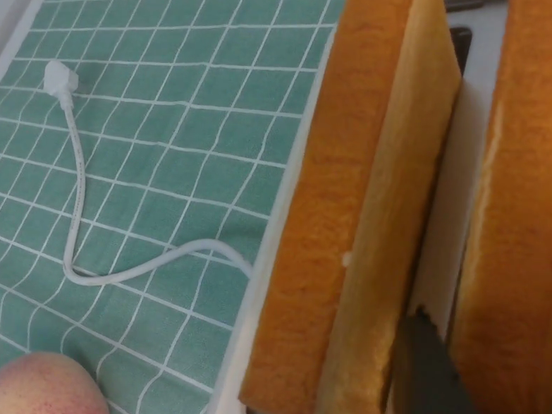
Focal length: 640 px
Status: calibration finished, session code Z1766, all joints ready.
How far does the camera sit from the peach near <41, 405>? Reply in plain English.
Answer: The depth is 389 mm.
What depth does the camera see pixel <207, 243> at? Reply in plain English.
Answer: Maybe 454 mm.
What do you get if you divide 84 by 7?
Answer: Dividing 84 by 7 gives 12.
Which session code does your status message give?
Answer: Z1766
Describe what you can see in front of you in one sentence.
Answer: Two slices of bread stand upright in a white toaster, beside a white power cord and part of a peach on a checked green cloth.
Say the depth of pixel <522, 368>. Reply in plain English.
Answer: Pixel <522, 368> sits about 114 mm away.
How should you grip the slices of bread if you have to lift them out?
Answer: Pinch each slice gently by its sides so that the soft bread doesn't get crushed or torn.
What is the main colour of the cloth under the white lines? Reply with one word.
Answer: Green
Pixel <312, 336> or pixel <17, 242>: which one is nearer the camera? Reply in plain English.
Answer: The closer one is pixel <312, 336>.
